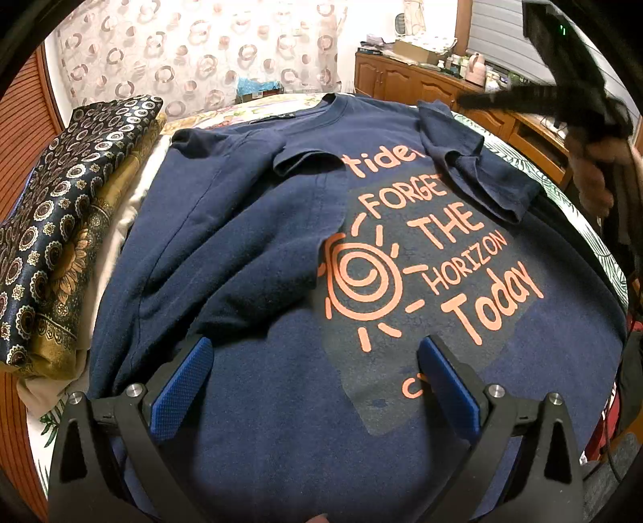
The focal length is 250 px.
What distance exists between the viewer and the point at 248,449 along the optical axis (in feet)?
0.27

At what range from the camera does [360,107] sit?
27.6cm

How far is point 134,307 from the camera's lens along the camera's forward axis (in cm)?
10.1

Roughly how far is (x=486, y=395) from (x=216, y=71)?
6.880 ft

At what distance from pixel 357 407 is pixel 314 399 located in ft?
0.06

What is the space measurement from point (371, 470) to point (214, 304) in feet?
0.33

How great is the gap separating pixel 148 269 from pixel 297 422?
10.6 centimetres

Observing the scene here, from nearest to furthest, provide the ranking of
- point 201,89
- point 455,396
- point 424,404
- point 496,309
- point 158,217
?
point 455,396, point 424,404, point 496,309, point 158,217, point 201,89

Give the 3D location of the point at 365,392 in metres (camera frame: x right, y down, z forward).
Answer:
(0.022, 0.053, 0.099)

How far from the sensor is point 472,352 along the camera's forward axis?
107 millimetres

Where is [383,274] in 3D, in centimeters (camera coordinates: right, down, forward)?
(3.8, 0.1, 13.5)

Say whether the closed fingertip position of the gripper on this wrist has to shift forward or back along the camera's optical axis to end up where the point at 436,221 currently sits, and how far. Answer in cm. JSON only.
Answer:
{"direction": "forward", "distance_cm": 3.0}

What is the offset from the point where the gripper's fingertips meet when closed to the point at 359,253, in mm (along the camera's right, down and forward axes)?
(27, -45, 13)

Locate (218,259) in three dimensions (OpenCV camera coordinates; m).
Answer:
(-0.048, -0.006, 0.118)

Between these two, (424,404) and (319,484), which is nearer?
(319,484)

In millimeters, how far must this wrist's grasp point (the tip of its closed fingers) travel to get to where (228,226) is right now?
77

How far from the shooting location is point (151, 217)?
14.6 centimetres

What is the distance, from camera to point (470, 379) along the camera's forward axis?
0.07 m

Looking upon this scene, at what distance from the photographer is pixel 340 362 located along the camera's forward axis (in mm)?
107

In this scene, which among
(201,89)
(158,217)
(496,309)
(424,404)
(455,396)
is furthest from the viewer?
(201,89)

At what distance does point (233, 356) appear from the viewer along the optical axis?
107mm

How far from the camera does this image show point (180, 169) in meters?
0.19

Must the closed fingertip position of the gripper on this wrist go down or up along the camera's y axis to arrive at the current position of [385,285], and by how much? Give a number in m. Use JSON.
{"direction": "up", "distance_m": 0.027}

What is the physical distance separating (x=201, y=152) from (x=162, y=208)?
0.289ft

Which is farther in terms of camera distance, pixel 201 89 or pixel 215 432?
pixel 201 89

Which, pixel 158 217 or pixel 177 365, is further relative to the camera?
pixel 158 217

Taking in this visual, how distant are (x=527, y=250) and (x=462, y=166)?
95 mm
